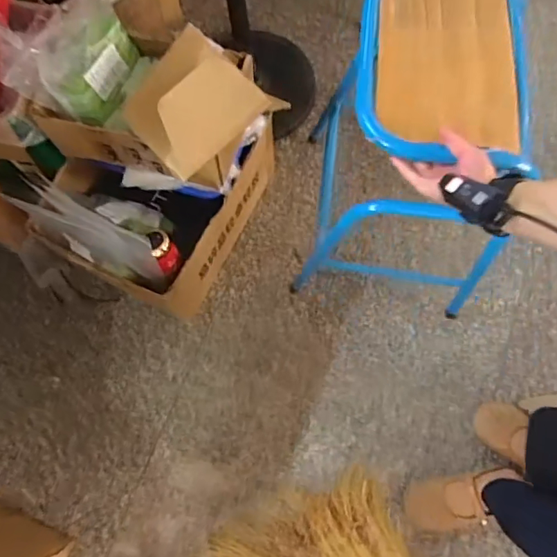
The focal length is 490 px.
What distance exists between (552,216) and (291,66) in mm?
944

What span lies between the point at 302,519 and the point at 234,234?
0.641 metres

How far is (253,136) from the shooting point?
903mm

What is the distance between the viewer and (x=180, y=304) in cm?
108.8

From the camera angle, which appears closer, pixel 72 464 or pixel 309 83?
pixel 72 464

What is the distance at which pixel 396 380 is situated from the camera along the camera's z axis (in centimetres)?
101.7

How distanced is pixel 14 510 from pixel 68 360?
29.5 centimetres

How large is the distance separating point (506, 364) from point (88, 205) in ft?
2.930

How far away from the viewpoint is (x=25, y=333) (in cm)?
107.5

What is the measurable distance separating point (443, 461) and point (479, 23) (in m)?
0.773

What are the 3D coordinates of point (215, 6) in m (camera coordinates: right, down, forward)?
(-0.170, -0.732, 1.304)

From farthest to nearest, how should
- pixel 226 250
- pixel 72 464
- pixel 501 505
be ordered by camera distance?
pixel 226 250 > pixel 72 464 > pixel 501 505

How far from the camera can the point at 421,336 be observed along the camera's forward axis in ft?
3.413

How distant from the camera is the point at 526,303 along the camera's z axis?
105.8cm

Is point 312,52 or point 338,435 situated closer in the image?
point 338,435

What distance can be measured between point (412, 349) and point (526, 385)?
236mm

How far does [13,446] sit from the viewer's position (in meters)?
0.997

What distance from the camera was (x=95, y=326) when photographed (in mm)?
1063

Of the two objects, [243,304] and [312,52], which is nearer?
[243,304]

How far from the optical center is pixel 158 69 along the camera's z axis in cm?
71.8

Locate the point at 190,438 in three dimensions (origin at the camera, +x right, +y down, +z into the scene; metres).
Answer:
(-0.179, 0.324, 0.995)

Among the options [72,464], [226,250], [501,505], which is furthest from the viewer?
[226,250]

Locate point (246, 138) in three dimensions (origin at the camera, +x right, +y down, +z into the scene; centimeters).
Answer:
(-5.9, -25.9, 90.3)
